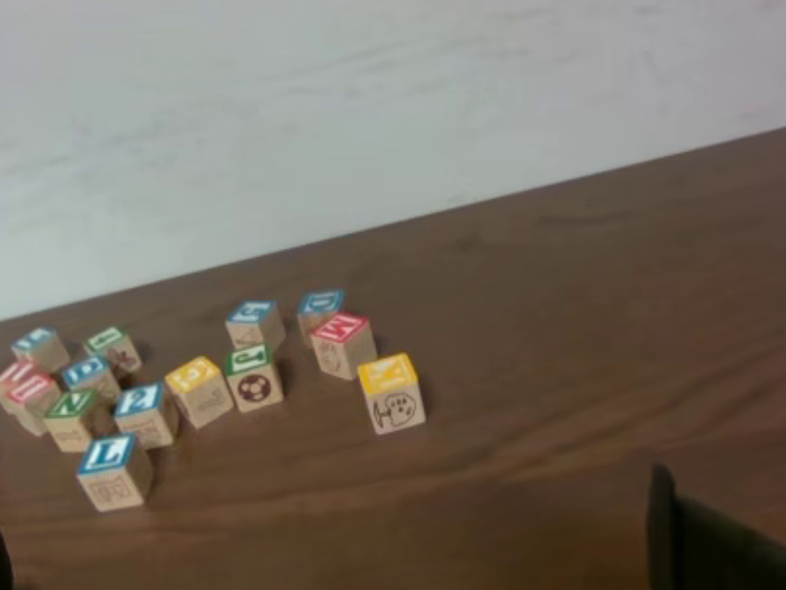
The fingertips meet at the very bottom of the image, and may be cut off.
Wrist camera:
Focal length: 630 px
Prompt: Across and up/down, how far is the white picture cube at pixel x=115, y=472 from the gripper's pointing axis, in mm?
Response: The sideways and vertical offset from the gripper's axis to the white picture cube at pixel x=115, y=472 is 113 millimetres left and 145 millimetres down.

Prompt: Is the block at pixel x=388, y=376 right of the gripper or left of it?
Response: For the block at pixel x=388, y=376, it's right.

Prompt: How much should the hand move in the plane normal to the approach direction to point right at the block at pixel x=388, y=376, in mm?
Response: To center the block at pixel x=388, y=376 on the tool axis, the gripper moves 40 millimetres right and 99 millimetres down.

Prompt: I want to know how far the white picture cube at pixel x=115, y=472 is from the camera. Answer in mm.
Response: It's about 353 millimetres away.

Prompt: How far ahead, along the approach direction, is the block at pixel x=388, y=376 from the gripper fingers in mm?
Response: The block at pixel x=388, y=376 is 245 millimetres ahead.

